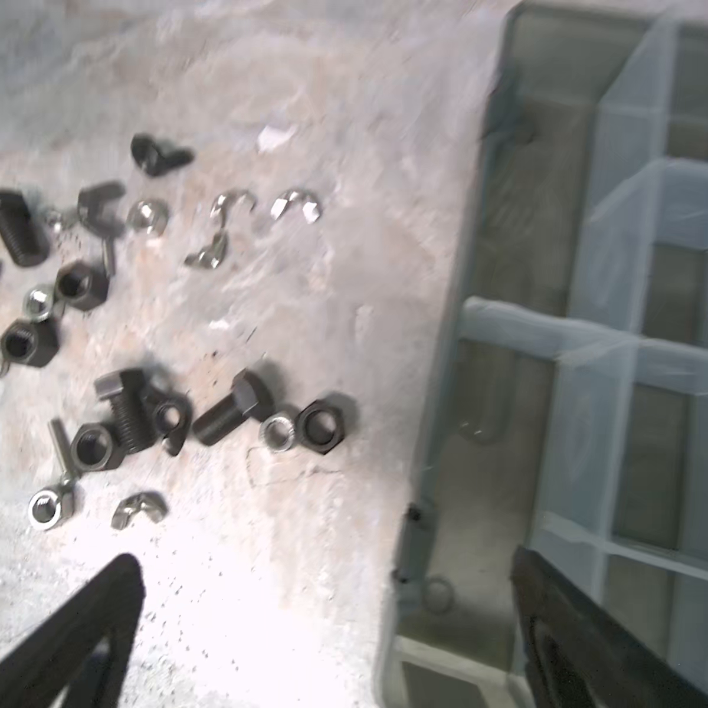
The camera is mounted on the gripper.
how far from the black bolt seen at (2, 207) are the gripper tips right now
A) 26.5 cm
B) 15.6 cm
A
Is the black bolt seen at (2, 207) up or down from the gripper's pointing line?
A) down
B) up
B
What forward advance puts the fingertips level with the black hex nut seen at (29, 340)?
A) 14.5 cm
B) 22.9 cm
A
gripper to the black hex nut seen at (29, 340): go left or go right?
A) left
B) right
A
